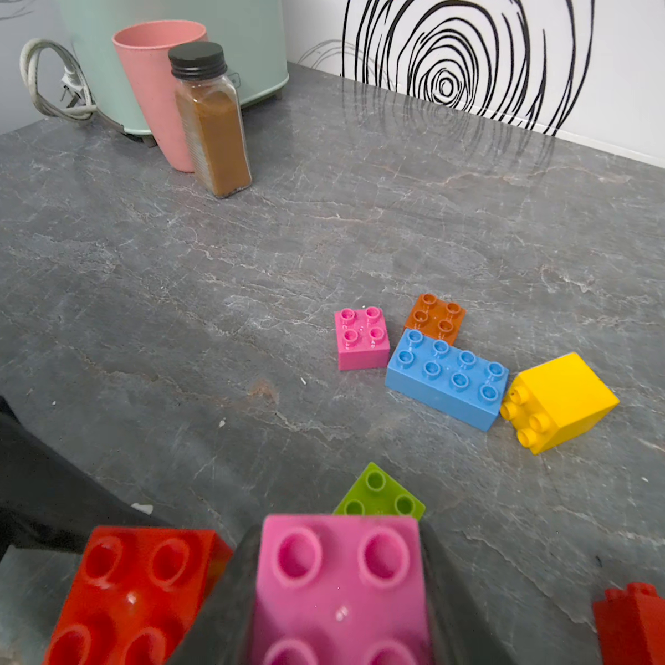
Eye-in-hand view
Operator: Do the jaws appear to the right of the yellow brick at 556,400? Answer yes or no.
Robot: No
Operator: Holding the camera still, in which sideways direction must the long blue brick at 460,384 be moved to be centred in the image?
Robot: left
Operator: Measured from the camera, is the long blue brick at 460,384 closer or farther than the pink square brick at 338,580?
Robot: farther
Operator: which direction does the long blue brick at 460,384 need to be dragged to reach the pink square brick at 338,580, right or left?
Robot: left
